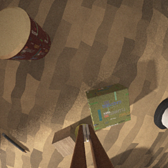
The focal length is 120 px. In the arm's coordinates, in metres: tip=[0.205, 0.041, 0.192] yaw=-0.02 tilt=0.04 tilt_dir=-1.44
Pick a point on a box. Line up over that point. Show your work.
Box: pixel (108, 106)
Going straight down, the gripper lands at: (79, 93)
Offset right in the picture: about 0.050 m
Offset up in the picture: about -0.012 m
Picture right, in the arm's axes = (cos(yaw), sin(yaw)) = (cos(-0.02), sin(-0.02)) = (1.000, -0.020)
Picture up, in the arm's axes = (-sin(yaw), cos(yaw)) = (0.020, 1.000)
Move = offset right * picture right + offset up * picture up = 0.050 * (1.000, -0.020) + (-0.012) * (0.020, 1.000) = (0.050, -0.013) m
Target = tip + move = (0.205, 0.041) + (0.050, -0.013) = (0.255, 0.028) m
Distance to move = sqrt(0.050^2 + (-0.013)^2) = 0.052 m
Lined up before moving (within 0.02 m)? 0.052 >= 0.02, so no
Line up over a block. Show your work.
Block: pixel (65, 141)
Going straight down, the gripper lands at: (79, 93)
Offset right in the picture: about -0.030 m
Offset up in the picture: about -0.090 m
Picture right, in the arm's axes = (cos(yaw), sin(yaw)) = (cos(-0.02), sin(-0.02)) = (1.000, -0.020)
Picture up, in the arm's axes = (-sin(yaw), cos(yaw)) = (0.020, 1.000)
Move = offset right * picture right + offset up * picture up = -0.030 * (1.000, -0.020) + (-0.090) * (0.020, 1.000) = (-0.032, -0.089) m
Target = tip + move = (0.205, 0.041) + (-0.032, -0.089) = (0.173, -0.048) m
Distance to move = sqrt((-0.032)^2 + (-0.089)^2) = 0.095 m
Lined up before moving (within 0.02 m)? 0.095 >= 0.02, so no
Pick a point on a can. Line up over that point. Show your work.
Can: pixel (16, 36)
Going straight down, the gripper lands at: (79, 93)
Offset right in the picture: about -0.072 m
Offset up in the picture: about 0.095 m
Picture right, in the arm's axes = (cos(yaw), sin(yaw)) = (cos(-0.02), sin(-0.02)) = (1.000, -0.020)
Picture up, in the arm's axes = (-sin(yaw), cos(yaw)) = (0.020, 1.000)
Move = offset right * picture right + offset up * picture up = -0.072 * (1.000, -0.020) + 0.095 * (0.020, 1.000) = (-0.070, 0.096) m
Target = tip + move = (0.205, 0.041) + (-0.070, 0.096) = (0.135, 0.137) m
Distance to move = sqrt((-0.070)^2 + 0.096^2) = 0.119 m
Lined up before moving (within 0.02 m)? 0.119 >= 0.02, so no
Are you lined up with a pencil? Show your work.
Pencil: pixel (13, 143)
Going straight down, the gripper lands at: (79, 93)
Offset right in the picture: about -0.181 m
Offset up in the picture: about -0.145 m
Picture right, in the arm's axes = (cos(yaw), sin(yaw)) = (cos(-0.02), sin(-0.02)) = (1.000, -0.020)
Picture up, in the arm's axes = (-sin(yaw), cos(yaw)) = (0.020, 1.000)
Move = offset right * picture right + offset up * picture up = -0.181 * (1.000, -0.020) + (-0.145) * (0.020, 1.000) = (-0.184, -0.141) m
Target = tip + move = (0.205, 0.041) + (-0.184, -0.141) = (0.021, -0.100) m
Distance to move = sqrt((-0.184)^2 + (-0.141)^2) = 0.232 m
Lined up (within 0.02 m)? 0.232 >= 0.02, so no
